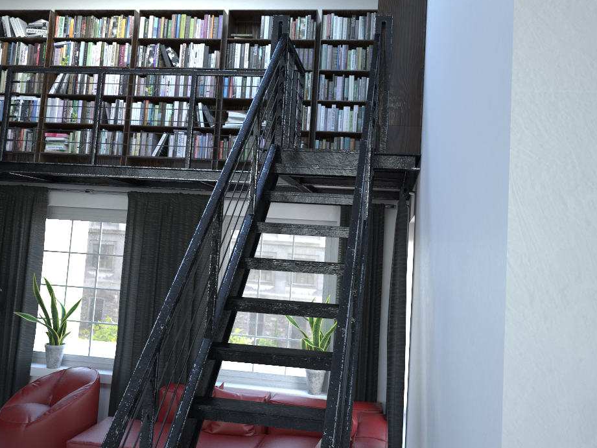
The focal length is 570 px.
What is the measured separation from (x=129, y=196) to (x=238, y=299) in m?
3.50

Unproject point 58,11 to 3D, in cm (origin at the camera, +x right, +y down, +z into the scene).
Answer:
(-241, -213, 568)

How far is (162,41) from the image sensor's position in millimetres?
5527

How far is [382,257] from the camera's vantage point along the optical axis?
17.3 ft

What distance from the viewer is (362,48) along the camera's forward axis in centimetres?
536

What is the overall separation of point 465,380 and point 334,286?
4.32 m

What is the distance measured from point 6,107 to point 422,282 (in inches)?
161

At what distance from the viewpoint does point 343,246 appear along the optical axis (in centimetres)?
527

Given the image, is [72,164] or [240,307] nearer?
[240,307]

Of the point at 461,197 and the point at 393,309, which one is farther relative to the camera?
the point at 393,309

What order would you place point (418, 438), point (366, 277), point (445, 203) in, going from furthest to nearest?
1. point (366, 277)
2. point (418, 438)
3. point (445, 203)

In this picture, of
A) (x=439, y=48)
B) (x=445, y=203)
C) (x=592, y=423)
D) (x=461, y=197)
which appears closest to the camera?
(x=592, y=423)

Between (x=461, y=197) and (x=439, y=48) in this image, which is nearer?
(x=461, y=197)

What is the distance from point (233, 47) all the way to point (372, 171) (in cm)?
288

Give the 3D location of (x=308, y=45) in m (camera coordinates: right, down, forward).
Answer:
(0.10, -1.70, 5.37)

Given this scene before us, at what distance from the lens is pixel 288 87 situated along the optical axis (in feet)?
13.2

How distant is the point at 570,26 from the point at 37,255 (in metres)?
5.86

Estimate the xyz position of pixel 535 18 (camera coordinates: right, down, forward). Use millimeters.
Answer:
(318, -275, 751)

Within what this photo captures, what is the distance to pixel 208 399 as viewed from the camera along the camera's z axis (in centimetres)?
221

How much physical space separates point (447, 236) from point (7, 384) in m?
5.53

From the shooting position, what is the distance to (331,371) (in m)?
1.64

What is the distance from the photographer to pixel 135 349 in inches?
218

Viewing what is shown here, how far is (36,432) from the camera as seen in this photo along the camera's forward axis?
15.6ft
